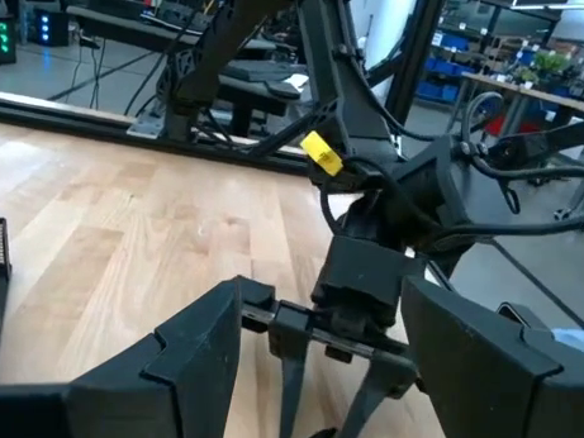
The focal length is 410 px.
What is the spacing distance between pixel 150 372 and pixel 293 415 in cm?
22.9

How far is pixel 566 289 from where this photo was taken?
98.30 inches

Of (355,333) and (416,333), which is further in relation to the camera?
(355,333)

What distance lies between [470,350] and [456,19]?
6.126 meters

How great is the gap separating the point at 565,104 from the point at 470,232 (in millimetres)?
4259

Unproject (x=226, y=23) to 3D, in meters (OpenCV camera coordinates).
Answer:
(-0.086, -0.254, 0.529)

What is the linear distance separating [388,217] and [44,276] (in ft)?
0.967

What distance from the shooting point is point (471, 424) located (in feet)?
0.247

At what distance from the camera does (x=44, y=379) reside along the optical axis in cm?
26.3

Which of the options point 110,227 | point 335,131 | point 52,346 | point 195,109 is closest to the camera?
point 52,346

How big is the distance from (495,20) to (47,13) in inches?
215.97

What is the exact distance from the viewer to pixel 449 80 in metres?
5.459

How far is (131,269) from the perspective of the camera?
15.38 inches

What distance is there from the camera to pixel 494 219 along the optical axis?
264 mm

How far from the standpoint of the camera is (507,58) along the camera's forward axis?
16.762ft

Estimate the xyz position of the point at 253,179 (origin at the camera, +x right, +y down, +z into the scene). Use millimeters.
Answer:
(-64, -67, 684)

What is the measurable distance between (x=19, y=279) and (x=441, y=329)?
0.369 m

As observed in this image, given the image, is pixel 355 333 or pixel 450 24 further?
pixel 450 24

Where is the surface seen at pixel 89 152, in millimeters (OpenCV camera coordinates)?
(-314, -103, 622)

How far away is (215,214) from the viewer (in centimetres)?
53.6

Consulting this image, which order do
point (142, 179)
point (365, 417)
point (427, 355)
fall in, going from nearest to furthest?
point (427, 355) < point (365, 417) < point (142, 179)

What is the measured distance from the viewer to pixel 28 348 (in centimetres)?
28.1

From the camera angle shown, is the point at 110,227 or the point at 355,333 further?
the point at 110,227
